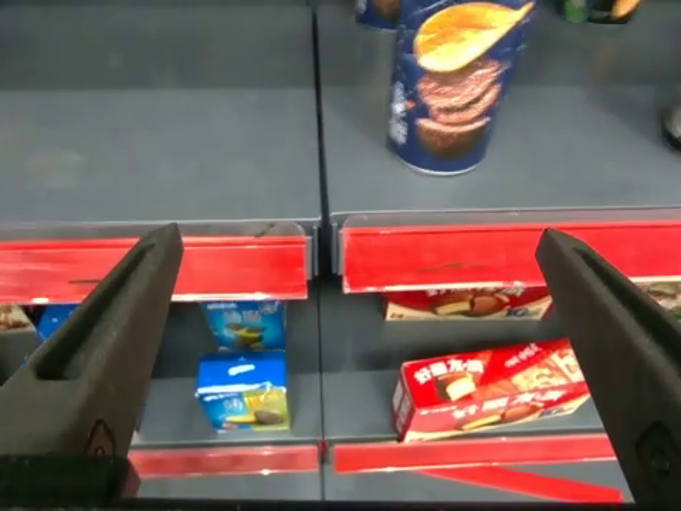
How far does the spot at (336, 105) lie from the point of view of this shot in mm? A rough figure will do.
343mm.
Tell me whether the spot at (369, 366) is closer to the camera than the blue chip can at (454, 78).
No.
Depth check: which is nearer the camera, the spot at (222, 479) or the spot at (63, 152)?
The spot at (63, 152).
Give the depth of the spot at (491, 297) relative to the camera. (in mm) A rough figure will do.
659mm.
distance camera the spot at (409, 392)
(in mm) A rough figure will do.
529mm.
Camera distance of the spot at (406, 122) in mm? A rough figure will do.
279mm.
